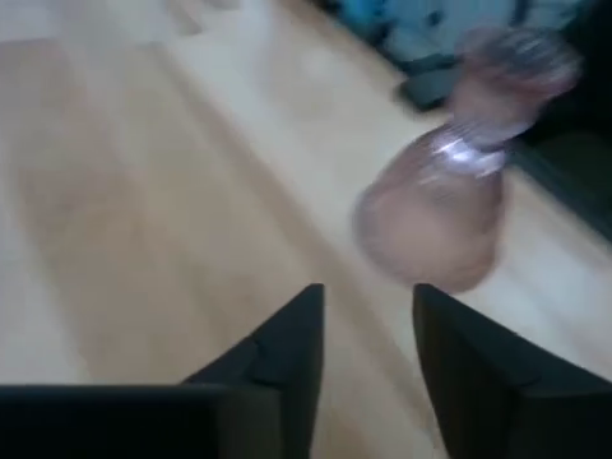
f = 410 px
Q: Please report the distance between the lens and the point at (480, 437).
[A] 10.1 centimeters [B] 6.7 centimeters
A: B
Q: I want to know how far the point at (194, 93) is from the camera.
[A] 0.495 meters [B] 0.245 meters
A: B
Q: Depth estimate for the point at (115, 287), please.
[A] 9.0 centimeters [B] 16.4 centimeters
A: B
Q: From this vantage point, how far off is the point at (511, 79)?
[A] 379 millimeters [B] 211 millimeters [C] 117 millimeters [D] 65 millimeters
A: C
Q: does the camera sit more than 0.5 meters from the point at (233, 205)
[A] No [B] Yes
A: A
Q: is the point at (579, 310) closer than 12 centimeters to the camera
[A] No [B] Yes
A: A
